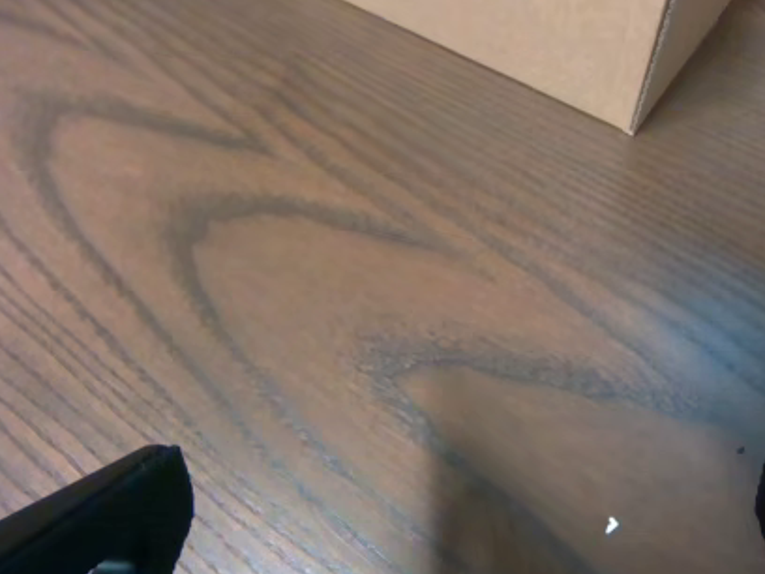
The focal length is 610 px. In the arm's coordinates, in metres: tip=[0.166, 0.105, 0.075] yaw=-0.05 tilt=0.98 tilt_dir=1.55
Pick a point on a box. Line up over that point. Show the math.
Box: at (582, 8)
Where the gripper would land: (477, 554)
Gap right in the image ≈ 0.037 m
Gap up in the image ≈ 0.165 m
Image right, in the arm's axes = (cos(yaw), sin(yaw)) = (cos(-0.05), sin(-0.05)) = (0.999, -0.050)
Image up, in the arm's axes = (-sin(yaw), cos(yaw)) = (0.050, 0.999)
Move = gap right × image right + gap up × image up = 0.037 × (0.999, -0.050) + 0.165 × (0.050, 0.999) = (0.045, 0.163) m
Goal = tip + move = (0.166, 0.105) + (0.045, 0.163) = (0.211, 0.268) m
Length of the move = √(0.045² + 0.163²) = 0.169 m
Already lined up (within 0.02 m)? 0.169 ≥ 0.02, so no
